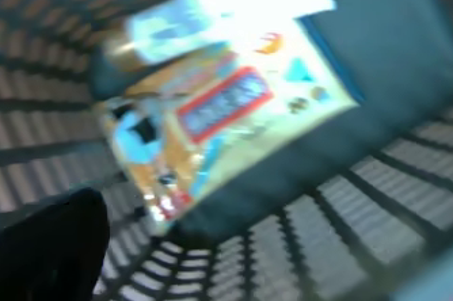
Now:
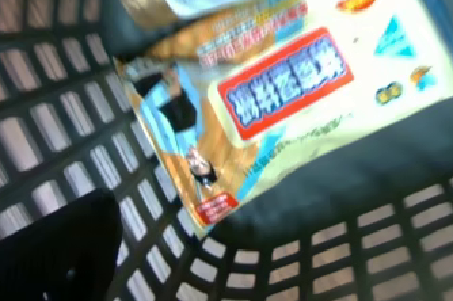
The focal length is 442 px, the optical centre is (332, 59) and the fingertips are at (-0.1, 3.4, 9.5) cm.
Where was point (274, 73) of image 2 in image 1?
[216, 97]
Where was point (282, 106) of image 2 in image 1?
[223, 119]
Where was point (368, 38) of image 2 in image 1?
[280, 70]
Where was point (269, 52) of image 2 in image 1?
[211, 84]
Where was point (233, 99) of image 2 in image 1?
[186, 118]
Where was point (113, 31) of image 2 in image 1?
[94, 82]
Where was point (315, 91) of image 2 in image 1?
[246, 107]
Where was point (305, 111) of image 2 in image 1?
[240, 121]
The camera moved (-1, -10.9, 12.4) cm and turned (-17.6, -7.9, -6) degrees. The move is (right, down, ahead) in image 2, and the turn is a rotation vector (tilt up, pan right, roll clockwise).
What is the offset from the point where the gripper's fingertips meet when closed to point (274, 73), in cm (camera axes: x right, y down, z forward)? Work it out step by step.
Same point in image 1: (216, 97)
Lens distortion: small
With the camera's turn undone = (216, 97) rotated by (17.6, 7.9, 6) degrees = (281, -49)
Disparity in y = -49 - 73 = -122 px
Pixels from centre = -49 - 59 = -108 px
Depth = (focal length * move down - pixels from centre * move ahead) / disparity = (442 * (-10.9) - (-108) * 12.4) / (-122) = (-4817.8 - (-1339.2)) / (-122) = -3478.6 / (-122) = 28.5 cm
Right of the camera = (x - centre x) * depth / focal length = (274 - 332) * 28.5 / 442 = -3.7 cm
Down from the camera = (y - centre y) * depth / focal length = (73 - 59) * 28.5 / 442 = 0.9 cm
Offset = (right, down, depth) - fingertips = (-3.7, 0.9, 28.5) - (-0.1, 3.4, 9.5) = (-3.6, -2.5, 19.0) cm
Between the fingers? no
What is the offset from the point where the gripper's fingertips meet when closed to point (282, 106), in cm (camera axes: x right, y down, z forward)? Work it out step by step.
Same point in image 1: (223, 119)
Lens distortion: small
With the camera's turn undone = (223, 119) rotated by (17.6, 7.9, 6) degrees = (287, -26)
Disparity in y = -26 - 106 = -132 px
Pixels from centre = -26 - 59 = -85 px
Depth = (focal length * move down - pixels from centre * move ahead) / disparity = (442 * (-10.9) - (-85) * 12.4) / (-132) = (-4817.8 - (-1054)) / (-132) = -3763.8 / (-132) = 28.5 cm
Right of the camera = (x - centre x) * depth / focal length = (282 - 332) * 28.5 / 442 = -3.2 cm
Down from the camera = (y - centre y) * depth / focal length = (106 - 59) * 28.5 / 442 = 3.0 cm
Offset = (right, down, depth) - fingertips = (-3.2, 3.0, 28.5) - (-0.1, 3.4, 9.5) = (-3.1, -0.4, 19.0) cm
Between the fingers? no
